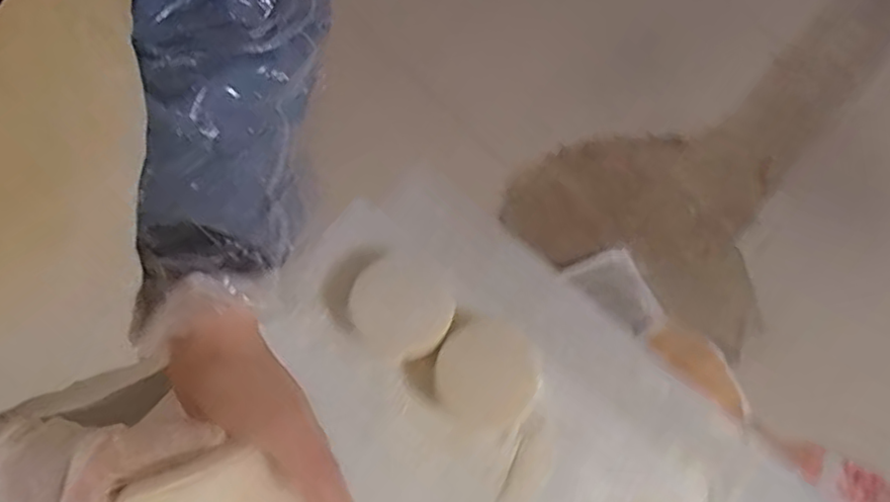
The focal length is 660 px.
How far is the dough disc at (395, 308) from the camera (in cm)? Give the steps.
Opposite edges: (347, 306), (455, 306)
True size ~ 7.3 cm
Size in the image = 455 - 347 = 108 px
Depth = focal length * true size / size in the image = 660 * 7.3 / 108 = 44.6 cm
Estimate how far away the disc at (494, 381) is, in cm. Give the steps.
Opposite edges: (487, 318), (487, 431)
True size ~ 7.5 cm
Size in the image = 431 - 318 = 113 px
Depth = focal length * true size / size in the image = 660 * 7.5 / 113 = 43.8 cm
